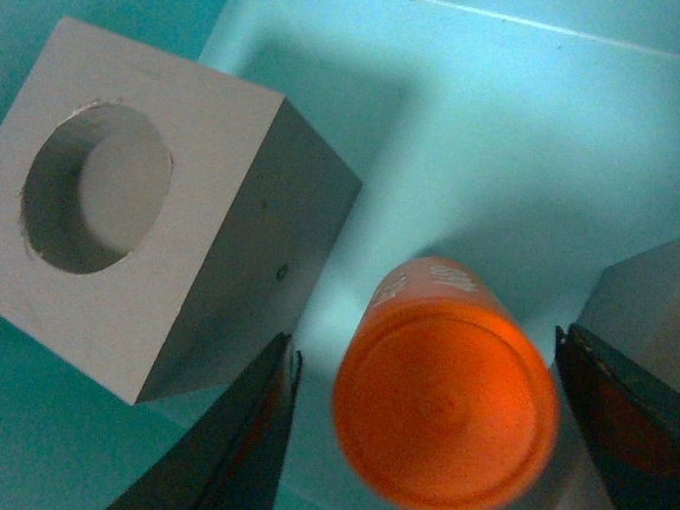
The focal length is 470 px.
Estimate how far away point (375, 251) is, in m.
0.197
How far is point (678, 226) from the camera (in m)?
0.173
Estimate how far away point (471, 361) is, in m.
0.089
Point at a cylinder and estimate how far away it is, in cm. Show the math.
Location: (445, 397)
Edge pixels: (354, 471), (519, 329)
Span in the image = √((519 − 354)² + (471 − 329)²) = 218 px
Real span ≈ 4.2 cm
Depth = focal length × real span ÷ span in the image = 470 × 4.2 ÷ 218 = 9.1 cm
